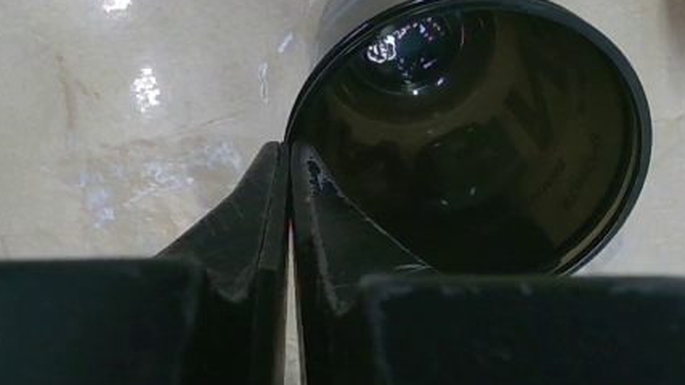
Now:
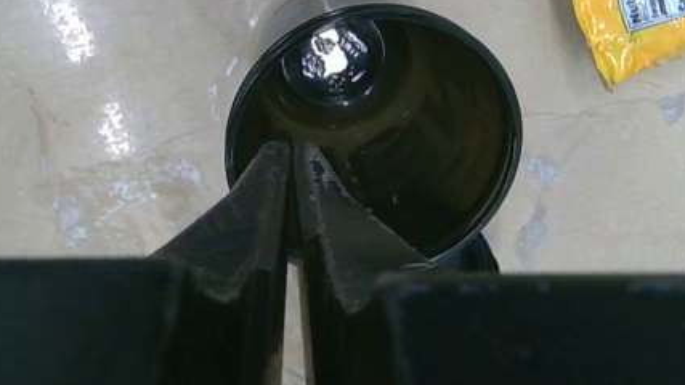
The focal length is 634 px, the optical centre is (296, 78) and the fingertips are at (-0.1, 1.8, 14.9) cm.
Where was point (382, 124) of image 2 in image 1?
[456, 120]
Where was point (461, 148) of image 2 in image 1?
[560, 158]
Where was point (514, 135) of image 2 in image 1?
[640, 149]
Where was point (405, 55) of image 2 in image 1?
[487, 42]
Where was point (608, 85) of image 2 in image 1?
out of view
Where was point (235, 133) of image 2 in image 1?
[294, 120]
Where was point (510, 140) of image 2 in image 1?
[635, 154]
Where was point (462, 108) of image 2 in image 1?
[563, 111]
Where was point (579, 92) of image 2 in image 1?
[681, 94]
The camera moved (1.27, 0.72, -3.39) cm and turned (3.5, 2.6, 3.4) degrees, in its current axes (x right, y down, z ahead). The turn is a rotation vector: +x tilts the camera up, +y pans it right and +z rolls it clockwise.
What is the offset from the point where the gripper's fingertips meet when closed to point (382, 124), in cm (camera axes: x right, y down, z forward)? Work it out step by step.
Match in image 1: (456, 120)
Lens distortion: small
Corrected for the turn = (456, 120) rotated by (-3.5, -2.6, -3.4) degrees = (430, 150)
Disparity in x = 430 - 382 = 48 px
Pixels from centre = 430 - 296 = 134 px
Depth = (focal length × move right - pixels from centre × move ahead) / disparity = (634 × 1.27 - 134 × (-3.39)) / 48 = (805.18 - (-454.26)) / 48 = 1259.44 / 48 = 26.2 cm
Right of the camera = (x - centre x) × depth / focal length = (382 - 296) × 26.2 / 634 = 3.6 cm
Down from the camera = (y - centre y) × depth / focal length = (124 - 78) × 26.2 / 634 = 1.9 cm
Offset = (right, down, depth) - fingertips = (3.6, 1.9, 26.2) - (-0.1, 1.8, 14.9) = (3.7, 0.1, 11.3) cm
Between the fingers? no
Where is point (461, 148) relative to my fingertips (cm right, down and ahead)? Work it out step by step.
Match in image 1: (560, 158)
Lens distortion: small
Corrected for the turn = (560, 158) rotated by (-3.5, -2.6, -3.4) degrees = (534, 181)
Disparity in x = 534 - 461 = 73 px
Pixels from centre = 534 - 296 = 238 px
Depth = (focal length × move right - pixels from centre × move ahead) / disparity = (634 × 1.27 - 238 × (-3.39)) / 73 = (805.18 - (-806.82)) / 73 = 1612 / 73 = 22.1 cm
Right of the camera = (x - centre x) × depth / focal length = (461 - 296) × 22.1 / 634 = 5.8 cm
Down from the camera = (y - centre y) × depth / focal length = (148 - 78) × 22.1 / 634 = 2.4 cm
Offset = (right, down, depth) - fingertips = (5.8, 2.4, 22.1) - (-0.1, 1.8, 14.9) = (5.9, 0.6, 7.2) cm
Between the fingers? no
